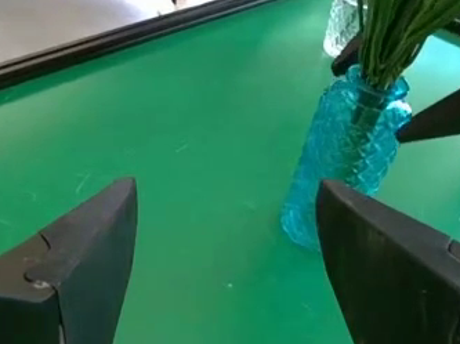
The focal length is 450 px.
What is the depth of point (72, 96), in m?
0.436
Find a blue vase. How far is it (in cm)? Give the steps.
Location: (351, 147)
Endpoints: (304, 144), (384, 175)
Apparent span = √((384 - 304)² + (175 - 144)²) = 86 px
Real span ≈ 5.1 cm
Distance from the camera = focal length · real span / apparent span = 450 · 5.1 / 86 = 26.7 cm
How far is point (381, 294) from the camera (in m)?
0.073
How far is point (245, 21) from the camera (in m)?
0.599
